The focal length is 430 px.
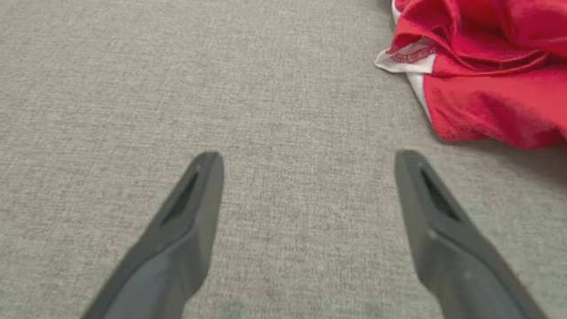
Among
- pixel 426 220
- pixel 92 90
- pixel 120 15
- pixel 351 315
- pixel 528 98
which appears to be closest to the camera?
pixel 426 220

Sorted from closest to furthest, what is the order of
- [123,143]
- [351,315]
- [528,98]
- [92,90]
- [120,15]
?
[351,315] → [528,98] → [123,143] → [92,90] → [120,15]

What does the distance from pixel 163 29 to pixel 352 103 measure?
123mm

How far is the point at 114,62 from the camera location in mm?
231

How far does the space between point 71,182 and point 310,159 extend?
0.096m

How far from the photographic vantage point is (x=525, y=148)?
0.175 meters

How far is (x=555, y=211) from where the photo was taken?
0.167 m

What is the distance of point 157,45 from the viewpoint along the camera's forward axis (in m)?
0.241

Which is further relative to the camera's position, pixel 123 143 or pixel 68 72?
pixel 68 72

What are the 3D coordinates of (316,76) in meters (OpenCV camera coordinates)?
(0.017, -0.043, 0.222)

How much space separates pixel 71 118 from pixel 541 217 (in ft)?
0.675

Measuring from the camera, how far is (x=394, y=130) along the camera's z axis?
0.196m

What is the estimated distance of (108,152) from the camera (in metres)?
0.188

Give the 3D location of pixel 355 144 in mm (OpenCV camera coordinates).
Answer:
(32, -6, 190)

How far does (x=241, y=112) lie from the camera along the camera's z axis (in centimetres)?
20.3

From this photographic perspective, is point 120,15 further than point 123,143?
Yes

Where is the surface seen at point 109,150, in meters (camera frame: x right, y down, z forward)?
(-0.073, -0.004, 0.189)

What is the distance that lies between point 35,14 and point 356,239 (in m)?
0.240

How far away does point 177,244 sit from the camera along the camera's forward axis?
0.263 feet

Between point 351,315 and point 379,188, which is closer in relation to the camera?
point 351,315

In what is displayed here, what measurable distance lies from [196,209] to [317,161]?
102mm

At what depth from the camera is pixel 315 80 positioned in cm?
22.0

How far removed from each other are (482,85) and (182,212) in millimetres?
148
